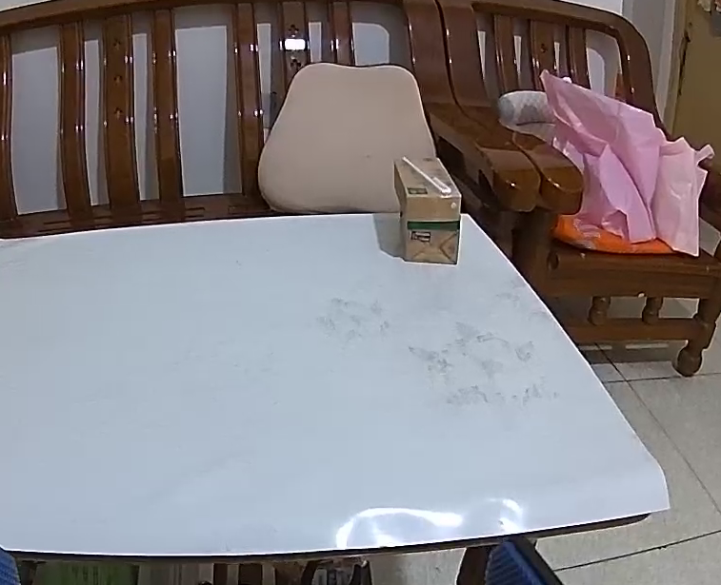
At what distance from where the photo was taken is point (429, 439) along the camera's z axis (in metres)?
0.371

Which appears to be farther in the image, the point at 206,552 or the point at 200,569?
the point at 200,569

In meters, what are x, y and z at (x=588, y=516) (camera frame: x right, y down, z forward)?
(0.146, 0.130, 0.326)

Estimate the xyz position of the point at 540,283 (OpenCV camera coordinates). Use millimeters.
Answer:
(367, -26, 1160)

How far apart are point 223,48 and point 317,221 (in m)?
0.993

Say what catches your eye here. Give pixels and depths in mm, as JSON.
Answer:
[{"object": "chair", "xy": [635, 278], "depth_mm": 1195}, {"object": "table", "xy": [68, 383], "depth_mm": 400}]

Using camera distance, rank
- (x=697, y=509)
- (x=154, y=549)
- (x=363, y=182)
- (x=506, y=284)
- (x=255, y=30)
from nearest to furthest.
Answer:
1. (x=154, y=549)
2. (x=506, y=284)
3. (x=697, y=509)
4. (x=363, y=182)
5. (x=255, y=30)

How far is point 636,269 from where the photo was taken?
118.0cm

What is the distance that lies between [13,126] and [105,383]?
4.417ft

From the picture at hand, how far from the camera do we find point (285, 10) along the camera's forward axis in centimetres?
141.0

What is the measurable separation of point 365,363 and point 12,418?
26.6cm

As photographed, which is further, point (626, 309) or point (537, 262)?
point (626, 309)

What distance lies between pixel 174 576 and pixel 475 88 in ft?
4.323

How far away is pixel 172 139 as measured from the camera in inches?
55.55

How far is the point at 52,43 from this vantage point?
1338 mm

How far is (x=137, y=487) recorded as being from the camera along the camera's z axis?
316 millimetres

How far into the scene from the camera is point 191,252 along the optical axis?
615 mm

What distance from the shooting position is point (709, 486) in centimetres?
105.2
